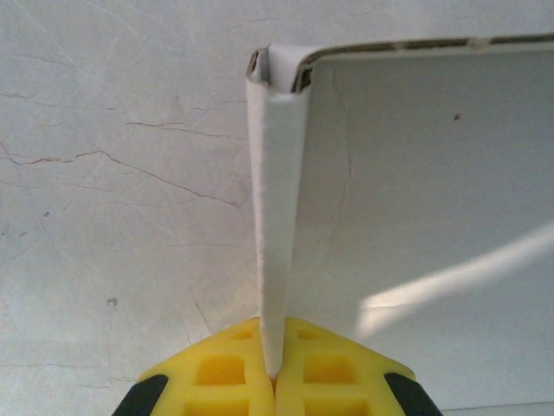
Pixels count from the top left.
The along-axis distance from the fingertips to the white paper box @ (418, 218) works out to five centimetres.
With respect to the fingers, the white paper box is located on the right.
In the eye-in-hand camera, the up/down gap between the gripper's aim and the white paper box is one centimetre up.
